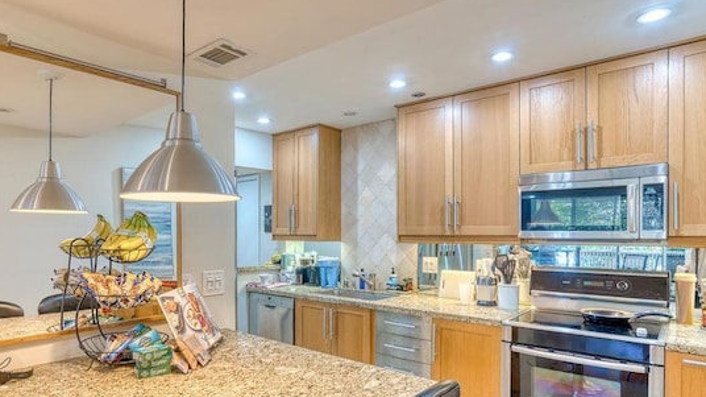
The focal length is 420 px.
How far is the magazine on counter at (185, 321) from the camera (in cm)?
159.5
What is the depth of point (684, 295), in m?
2.201
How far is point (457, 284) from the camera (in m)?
3.080
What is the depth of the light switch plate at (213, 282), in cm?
214.8
